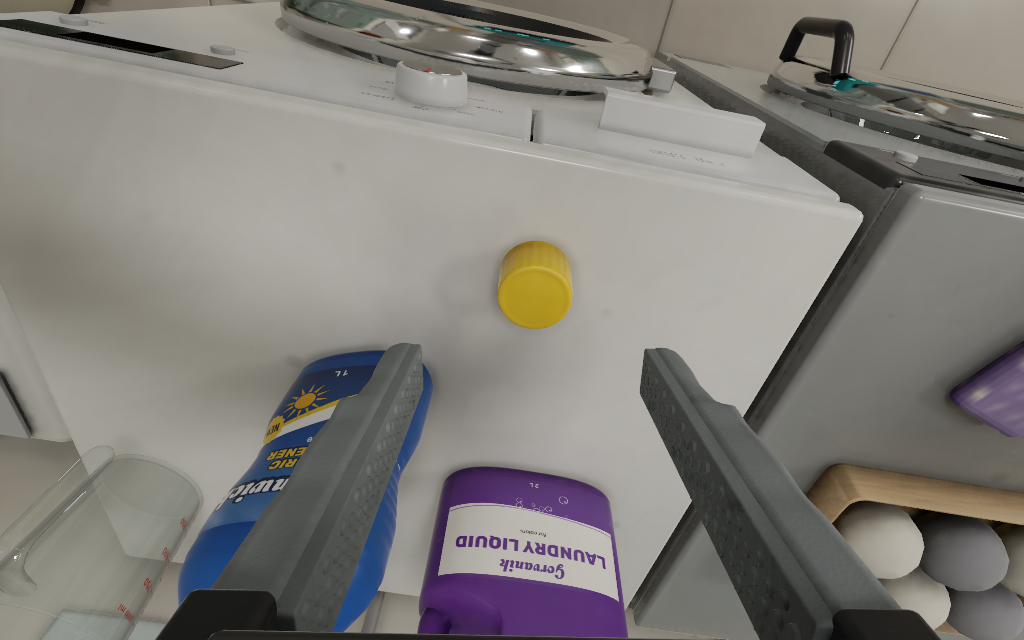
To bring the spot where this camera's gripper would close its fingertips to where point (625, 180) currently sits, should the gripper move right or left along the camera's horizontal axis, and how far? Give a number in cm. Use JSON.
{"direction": "right", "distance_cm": 6.4}

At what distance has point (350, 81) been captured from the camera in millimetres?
360

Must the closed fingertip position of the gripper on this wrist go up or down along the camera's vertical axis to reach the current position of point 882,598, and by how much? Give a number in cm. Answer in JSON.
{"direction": "down", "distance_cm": 2.5}

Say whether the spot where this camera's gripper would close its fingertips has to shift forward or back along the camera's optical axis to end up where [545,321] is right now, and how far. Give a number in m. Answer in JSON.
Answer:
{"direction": "forward", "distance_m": 0.163}

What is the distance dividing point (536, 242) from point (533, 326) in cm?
5.7

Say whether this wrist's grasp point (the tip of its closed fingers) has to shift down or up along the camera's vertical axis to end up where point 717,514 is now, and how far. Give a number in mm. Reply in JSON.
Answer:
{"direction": "down", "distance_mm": 24}

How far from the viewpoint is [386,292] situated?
0.366 meters

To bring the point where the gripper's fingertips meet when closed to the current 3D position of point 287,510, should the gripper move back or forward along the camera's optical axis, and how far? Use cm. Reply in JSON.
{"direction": "back", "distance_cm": 7.9}

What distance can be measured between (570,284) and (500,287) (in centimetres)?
4.5

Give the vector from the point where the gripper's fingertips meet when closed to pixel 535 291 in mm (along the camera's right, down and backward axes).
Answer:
(8, -34, -151)

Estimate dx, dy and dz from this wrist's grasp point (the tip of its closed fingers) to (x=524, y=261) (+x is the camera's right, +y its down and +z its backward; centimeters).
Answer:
(0.1, -5.3, -14.7)

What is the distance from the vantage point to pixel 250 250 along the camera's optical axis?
352 millimetres

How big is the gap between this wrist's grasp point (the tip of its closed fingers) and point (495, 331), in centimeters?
21.4

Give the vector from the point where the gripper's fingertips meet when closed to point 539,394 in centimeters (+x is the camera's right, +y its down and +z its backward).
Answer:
(1.6, 4.6, -24.7)

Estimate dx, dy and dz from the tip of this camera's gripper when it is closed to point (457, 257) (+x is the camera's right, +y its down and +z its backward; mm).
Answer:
(-45, -60, -180)

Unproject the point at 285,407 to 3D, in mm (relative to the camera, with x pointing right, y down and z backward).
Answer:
(-161, 62, -354)

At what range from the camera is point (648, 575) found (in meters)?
0.606

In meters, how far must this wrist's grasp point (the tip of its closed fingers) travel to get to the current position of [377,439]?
0.067

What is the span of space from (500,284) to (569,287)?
4.4cm

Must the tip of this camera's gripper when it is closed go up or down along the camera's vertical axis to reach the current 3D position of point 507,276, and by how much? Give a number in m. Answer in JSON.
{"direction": "up", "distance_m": 0.044}
